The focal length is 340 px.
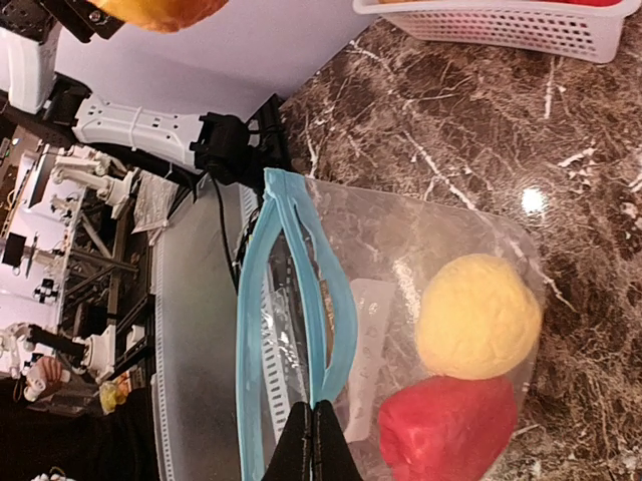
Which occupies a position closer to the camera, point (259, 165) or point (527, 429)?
point (527, 429)

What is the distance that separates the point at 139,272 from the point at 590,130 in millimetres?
3589

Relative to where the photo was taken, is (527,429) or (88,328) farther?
(88,328)

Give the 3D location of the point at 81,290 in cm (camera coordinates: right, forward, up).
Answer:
(-238.2, 299.3, -50.8)

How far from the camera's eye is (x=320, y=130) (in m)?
0.514

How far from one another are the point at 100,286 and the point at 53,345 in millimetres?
2845

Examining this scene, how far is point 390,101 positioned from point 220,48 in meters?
0.345

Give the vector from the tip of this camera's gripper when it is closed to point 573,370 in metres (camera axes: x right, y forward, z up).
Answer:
(0.205, 0.109, -0.050)

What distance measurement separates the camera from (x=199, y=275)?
645 millimetres

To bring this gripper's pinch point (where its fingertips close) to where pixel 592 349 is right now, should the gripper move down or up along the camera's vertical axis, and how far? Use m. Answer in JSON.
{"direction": "down", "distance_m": 0.033}

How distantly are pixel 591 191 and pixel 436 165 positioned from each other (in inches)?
6.60

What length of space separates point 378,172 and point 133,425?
3.124 ft

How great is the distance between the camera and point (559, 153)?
0.256 metres

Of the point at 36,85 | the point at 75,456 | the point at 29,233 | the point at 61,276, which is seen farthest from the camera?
the point at 29,233

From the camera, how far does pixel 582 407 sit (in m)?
0.187

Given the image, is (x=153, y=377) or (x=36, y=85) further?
(x=153, y=377)

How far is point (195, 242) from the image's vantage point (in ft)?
2.302

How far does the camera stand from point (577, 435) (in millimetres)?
181

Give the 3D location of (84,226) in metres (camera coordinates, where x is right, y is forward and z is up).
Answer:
(-2.521, 3.251, 0.157)

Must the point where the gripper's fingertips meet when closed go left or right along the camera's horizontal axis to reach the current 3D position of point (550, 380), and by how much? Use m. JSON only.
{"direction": "right", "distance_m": 0.191}

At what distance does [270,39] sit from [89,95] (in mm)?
330

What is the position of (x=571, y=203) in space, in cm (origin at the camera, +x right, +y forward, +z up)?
(22.6, 24.0, 3.2)

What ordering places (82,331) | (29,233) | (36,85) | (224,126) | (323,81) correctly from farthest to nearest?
1. (29,233)
2. (82,331)
3. (323,81)
4. (224,126)
5. (36,85)

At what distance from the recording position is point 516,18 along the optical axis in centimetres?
23.5

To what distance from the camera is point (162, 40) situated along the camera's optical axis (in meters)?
0.514

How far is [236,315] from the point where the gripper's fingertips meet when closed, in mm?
452

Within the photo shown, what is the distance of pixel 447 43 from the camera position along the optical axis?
384 mm
